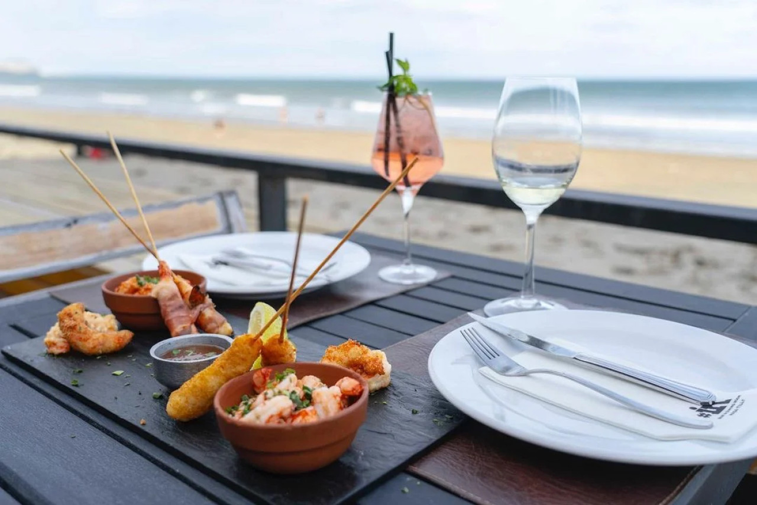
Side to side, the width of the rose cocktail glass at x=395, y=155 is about 69mm.
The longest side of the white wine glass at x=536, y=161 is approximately 209mm.
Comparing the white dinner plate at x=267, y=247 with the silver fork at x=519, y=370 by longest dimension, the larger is the white dinner plate.
